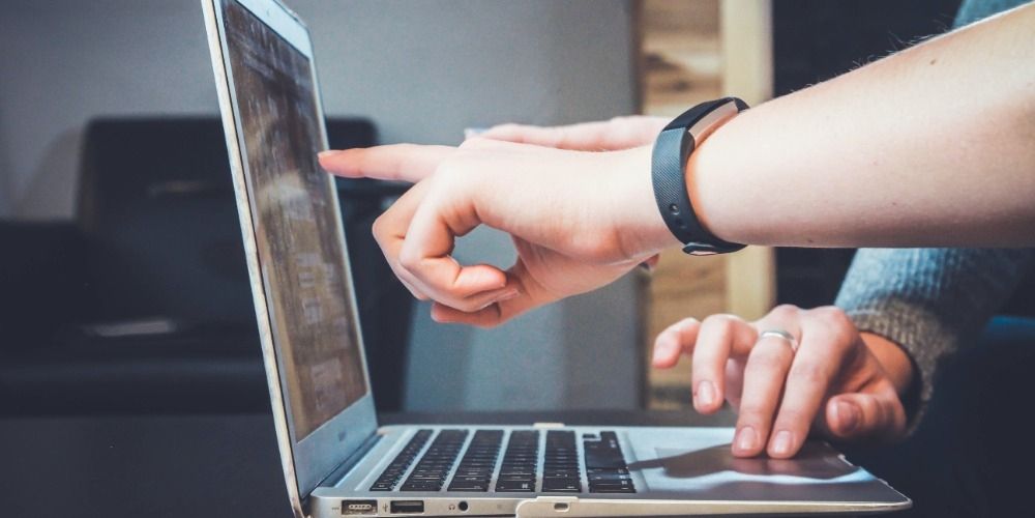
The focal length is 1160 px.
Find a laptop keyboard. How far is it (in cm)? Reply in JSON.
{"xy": [511, 463], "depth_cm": 49.7}
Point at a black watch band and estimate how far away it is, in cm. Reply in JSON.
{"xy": [676, 174], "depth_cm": 45.6}
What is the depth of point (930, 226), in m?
0.418
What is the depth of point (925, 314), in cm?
65.5
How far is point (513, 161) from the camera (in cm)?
48.1
